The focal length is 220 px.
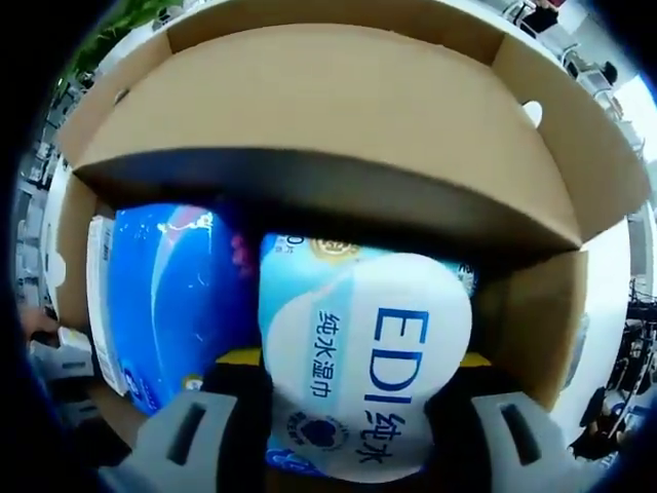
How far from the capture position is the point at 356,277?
0.076m

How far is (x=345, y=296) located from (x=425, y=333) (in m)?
0.032

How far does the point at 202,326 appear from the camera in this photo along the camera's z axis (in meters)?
0.077

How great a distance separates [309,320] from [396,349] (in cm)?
3.3

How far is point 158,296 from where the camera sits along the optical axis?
0.228ft

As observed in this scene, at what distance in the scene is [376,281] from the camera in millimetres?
75

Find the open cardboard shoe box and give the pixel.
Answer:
(308,103)

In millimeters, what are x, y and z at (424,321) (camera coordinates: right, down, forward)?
(30, 25, 70)

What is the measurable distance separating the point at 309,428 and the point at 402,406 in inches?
1.65

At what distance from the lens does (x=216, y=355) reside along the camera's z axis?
3.13 inches

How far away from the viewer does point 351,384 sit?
0.230 ft

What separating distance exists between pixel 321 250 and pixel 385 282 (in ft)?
0.089

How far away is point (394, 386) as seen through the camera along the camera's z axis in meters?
0.068

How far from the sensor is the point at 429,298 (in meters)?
0.071

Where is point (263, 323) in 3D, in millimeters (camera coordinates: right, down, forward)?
(-31, 29, 80)
